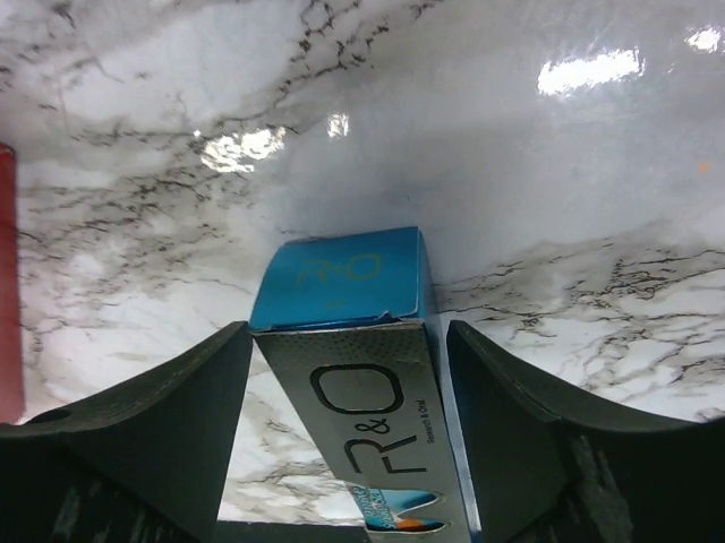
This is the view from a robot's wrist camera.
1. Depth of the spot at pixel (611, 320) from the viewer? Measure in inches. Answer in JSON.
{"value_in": 6.0}
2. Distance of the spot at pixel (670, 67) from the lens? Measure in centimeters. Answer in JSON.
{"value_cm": 10.1}
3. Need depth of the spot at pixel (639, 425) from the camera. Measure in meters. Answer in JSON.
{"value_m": 0.063}
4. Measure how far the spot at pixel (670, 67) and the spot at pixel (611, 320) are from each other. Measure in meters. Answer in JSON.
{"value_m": 0.083}
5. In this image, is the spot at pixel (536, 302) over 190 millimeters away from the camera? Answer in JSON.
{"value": false}
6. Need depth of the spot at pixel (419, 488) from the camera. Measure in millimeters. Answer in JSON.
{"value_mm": 165}
